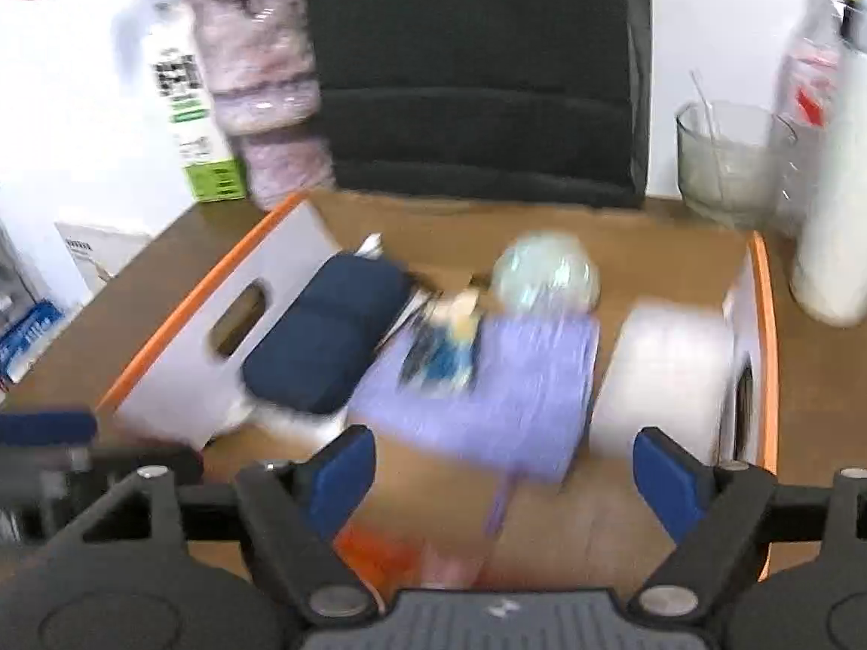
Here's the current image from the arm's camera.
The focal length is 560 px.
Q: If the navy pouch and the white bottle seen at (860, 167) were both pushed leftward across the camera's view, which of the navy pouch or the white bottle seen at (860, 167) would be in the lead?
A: the navy pouch
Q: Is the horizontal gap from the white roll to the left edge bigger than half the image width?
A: yes
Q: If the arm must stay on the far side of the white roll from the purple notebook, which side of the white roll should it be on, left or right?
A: right
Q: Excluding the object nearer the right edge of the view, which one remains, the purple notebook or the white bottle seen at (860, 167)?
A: the purple notebook
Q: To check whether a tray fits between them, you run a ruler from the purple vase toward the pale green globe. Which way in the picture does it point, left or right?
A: right
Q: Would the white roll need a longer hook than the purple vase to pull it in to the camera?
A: no
